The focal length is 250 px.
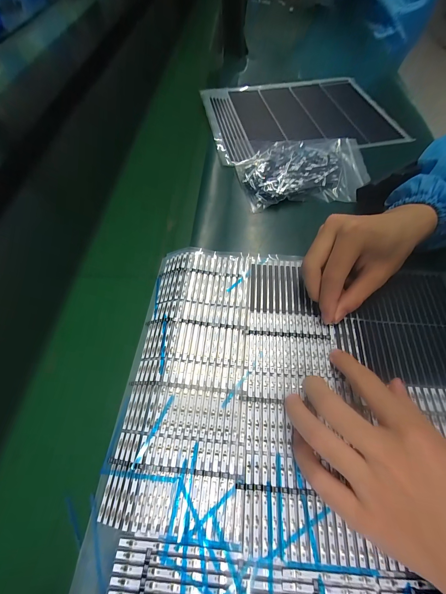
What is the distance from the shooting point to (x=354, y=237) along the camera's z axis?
214 millimetres

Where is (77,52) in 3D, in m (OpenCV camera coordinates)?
(-0.666, -1.120, 1.220)

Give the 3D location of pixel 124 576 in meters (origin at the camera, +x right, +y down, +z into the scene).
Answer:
(-0.065, 0.186, 0.156)

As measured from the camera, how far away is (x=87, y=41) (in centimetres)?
120.6

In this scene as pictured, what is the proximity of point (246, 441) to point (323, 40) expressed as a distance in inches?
46.57

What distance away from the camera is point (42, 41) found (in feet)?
3.69

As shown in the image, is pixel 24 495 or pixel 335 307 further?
pixel 24 495

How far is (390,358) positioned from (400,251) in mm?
102

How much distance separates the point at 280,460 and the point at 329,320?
0.13m

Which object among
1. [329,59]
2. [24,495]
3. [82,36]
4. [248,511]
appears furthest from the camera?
[82,36]

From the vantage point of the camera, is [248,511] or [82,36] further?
[82,36]

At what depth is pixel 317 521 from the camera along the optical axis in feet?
0.55

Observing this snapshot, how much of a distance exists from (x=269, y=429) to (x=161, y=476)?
0.09 m

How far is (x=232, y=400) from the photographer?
214 millimetres

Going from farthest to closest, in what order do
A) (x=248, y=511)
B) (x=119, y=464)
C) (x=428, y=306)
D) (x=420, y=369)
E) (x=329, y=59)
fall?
(x=329, y=59)
(x=428, y=306)
(x=420, y=369)
(x=119, y=464)
(x=248, y=511)

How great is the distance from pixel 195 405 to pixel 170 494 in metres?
0.07

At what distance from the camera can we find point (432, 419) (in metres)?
0.20

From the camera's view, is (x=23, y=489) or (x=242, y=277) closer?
(x=242, y=277)

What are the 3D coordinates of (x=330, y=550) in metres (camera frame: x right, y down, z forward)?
(0.074, 0.175, 0.161)

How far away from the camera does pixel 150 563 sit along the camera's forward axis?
0.524 ft

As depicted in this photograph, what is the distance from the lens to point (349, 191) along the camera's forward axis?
0.35 metres

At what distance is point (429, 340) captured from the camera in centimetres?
24.3

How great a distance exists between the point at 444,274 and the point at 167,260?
0.32m
